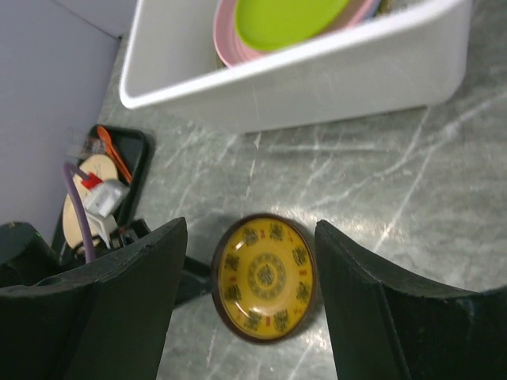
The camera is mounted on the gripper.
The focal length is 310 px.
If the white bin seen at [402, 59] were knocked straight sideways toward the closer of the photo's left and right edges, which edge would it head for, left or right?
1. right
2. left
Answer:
1
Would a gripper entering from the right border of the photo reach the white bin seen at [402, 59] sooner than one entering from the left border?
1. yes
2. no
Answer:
1
